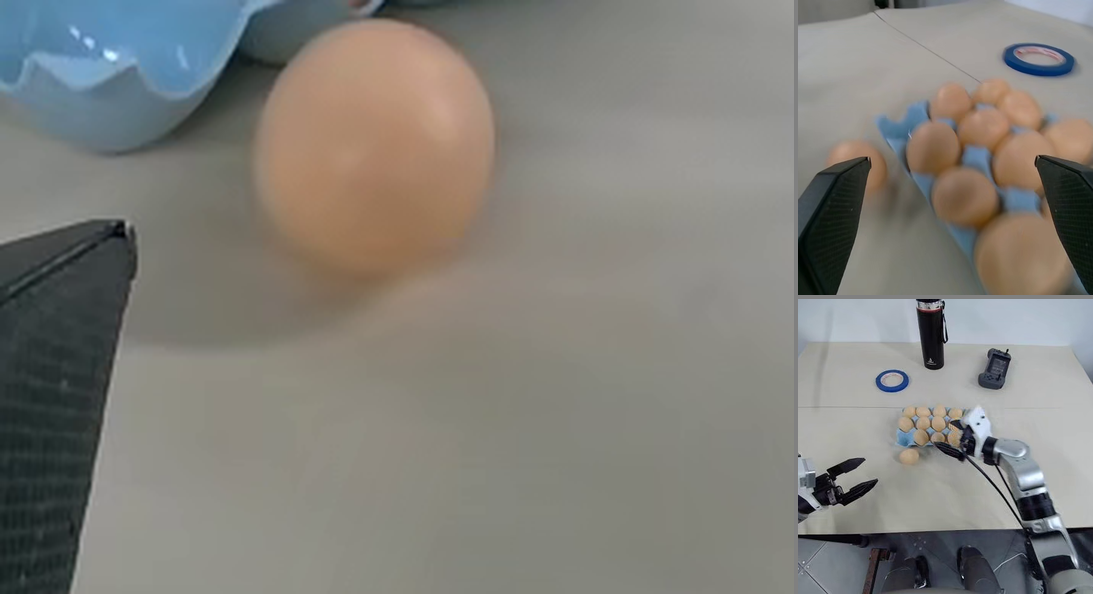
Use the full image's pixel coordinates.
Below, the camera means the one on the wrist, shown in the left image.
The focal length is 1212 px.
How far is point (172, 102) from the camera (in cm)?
19.9
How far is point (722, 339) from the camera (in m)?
0.205
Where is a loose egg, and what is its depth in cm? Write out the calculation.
Position in the image: (371, 144)
Opposite edges: (375, 23), (375, 278)
Size in the image = 278 - 23 = 255 px
Physical size ≈ 4.3 cm
Distance = focal length × physical size / size in the image = 1212 × 4.3 / 255 = 20.4 cm
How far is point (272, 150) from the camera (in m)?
0.194
